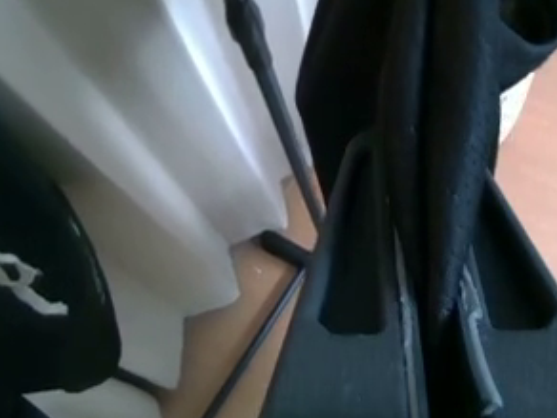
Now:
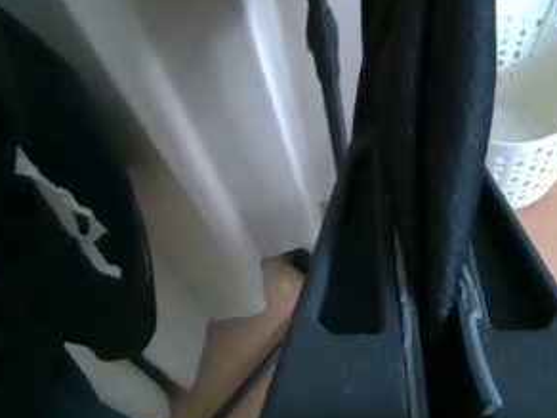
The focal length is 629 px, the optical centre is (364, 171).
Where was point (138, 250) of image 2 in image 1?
[86, 274]
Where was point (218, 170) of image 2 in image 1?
[165, 168]
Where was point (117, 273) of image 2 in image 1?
[63, 310]
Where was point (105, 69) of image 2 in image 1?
[15, 90]
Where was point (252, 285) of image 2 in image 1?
[223, 275]
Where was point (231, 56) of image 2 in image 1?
[160, 58]
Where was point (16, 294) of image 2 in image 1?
out of view
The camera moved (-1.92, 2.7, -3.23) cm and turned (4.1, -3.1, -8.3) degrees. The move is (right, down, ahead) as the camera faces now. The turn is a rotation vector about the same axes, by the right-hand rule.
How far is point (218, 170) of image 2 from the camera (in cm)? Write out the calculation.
In image 1: (165, 168)
Lens distortion: small
With the camera's turn undone = (165, 168) rotated by (-4.1, 3.1, 8.3) degrees = (201, 187)
Parallax in x = 201 − 218 = -17 px
Pixels from centre = 201 − 364 = -163 px
Depth = (focal length × move right − pixels from centre × move ahead) / parallax = (629 × (-1.92) − (-163) × (-3.23)) / (-17) = (-1207.68 − 526.49) / (-17) = -1734.17 / (-17) = 102.0 cm
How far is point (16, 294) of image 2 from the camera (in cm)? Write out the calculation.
In image 1: out of view, so can't triangulate
Depth ≈ 37.8 cm
